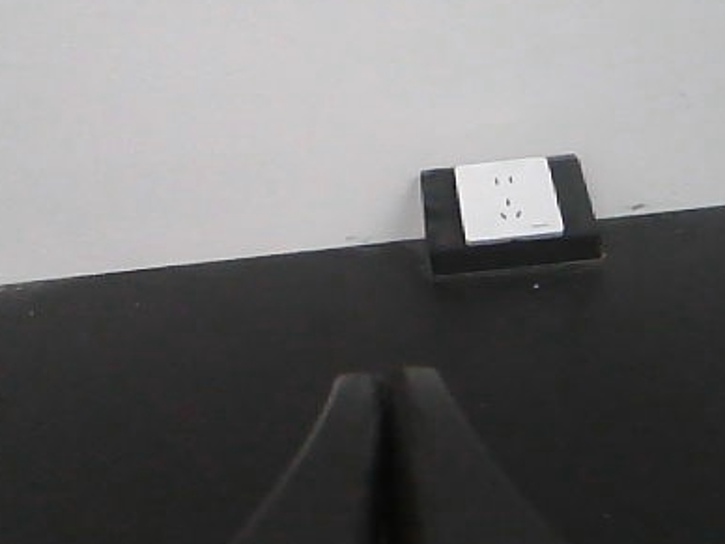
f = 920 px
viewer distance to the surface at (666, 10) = 78.0 cm
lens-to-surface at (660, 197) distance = 85.6 cm
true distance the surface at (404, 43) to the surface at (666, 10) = 23.0 cm
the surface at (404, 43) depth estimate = 79.2 cm
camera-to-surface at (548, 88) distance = 81.0 cm
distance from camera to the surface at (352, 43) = 79.2 cm
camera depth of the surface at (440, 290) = 76.0 cm
